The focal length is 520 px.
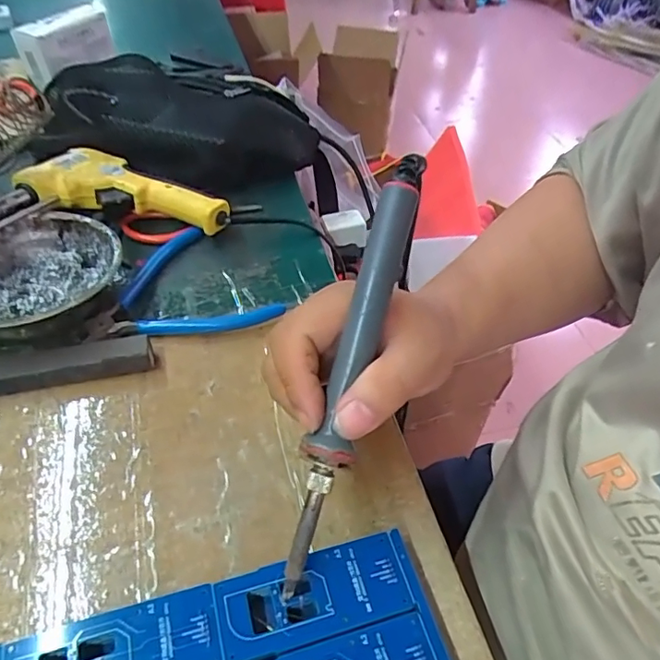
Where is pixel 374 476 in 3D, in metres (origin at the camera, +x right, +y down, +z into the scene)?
(0.026, 0.088, 0.303)

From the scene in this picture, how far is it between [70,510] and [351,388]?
177 millimetres

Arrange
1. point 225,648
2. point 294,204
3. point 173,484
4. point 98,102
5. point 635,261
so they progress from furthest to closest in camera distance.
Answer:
point 98,102
point 294,204
point 635,261
point 173,484
point 225,648

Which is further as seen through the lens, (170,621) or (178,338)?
(178,338)

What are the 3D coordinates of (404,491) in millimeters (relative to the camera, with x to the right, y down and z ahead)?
(44, 96, 299)

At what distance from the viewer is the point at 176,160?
480mm

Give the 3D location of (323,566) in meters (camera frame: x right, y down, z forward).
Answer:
(-0.003, 0.117, 0.249)

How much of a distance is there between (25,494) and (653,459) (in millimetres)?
330

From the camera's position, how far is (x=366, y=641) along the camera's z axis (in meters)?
0.23

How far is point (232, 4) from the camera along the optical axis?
5.908 ft

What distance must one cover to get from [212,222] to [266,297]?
0.264 feet

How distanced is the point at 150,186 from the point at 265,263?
0.367ft

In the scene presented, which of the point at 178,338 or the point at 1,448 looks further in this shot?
the point at 178,338

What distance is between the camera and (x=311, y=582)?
0.24m

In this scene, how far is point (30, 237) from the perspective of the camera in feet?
1.36

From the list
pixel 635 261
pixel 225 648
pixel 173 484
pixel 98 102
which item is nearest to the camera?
pixel 225 648

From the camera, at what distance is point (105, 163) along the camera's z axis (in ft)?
1.52

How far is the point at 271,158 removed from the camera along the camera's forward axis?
49.3 centimetres

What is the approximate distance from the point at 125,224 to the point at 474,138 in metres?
2.36

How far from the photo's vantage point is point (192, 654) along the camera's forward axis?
0.22 m

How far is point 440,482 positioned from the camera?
0.43 meters

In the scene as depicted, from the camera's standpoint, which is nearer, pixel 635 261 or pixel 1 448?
pixel 1 448

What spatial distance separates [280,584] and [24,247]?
327mm
